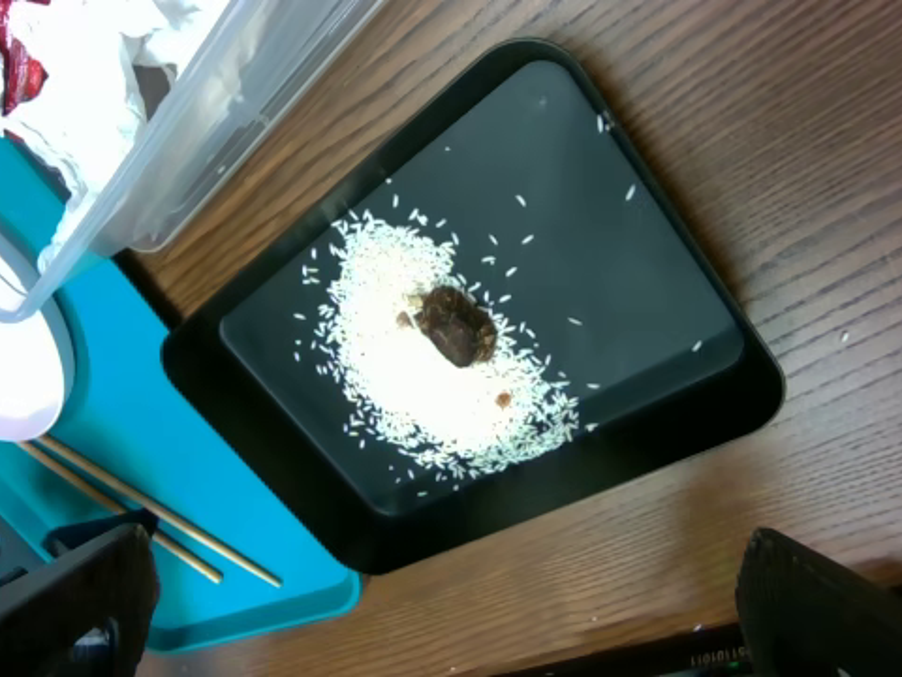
The side of the gripper that the black tray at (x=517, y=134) is on is the right.
In the wrist camera frame, the gripper points at the black tray by going up.
The forward distance from the fingertips along the approach axis to the black tray is 8 inches.
